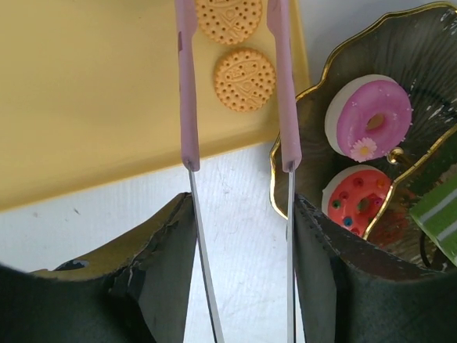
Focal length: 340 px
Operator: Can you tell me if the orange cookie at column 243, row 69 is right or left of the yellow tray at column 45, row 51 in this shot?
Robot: right
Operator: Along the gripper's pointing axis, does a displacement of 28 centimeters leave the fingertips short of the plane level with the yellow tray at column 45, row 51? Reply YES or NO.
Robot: NO
